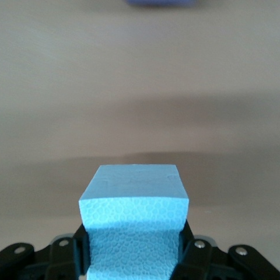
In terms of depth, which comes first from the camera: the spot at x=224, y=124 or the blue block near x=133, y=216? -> blue block near x=133, y=216
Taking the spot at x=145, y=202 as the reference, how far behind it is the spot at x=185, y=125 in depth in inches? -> 4.1
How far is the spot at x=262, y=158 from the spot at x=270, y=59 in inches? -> 4.0
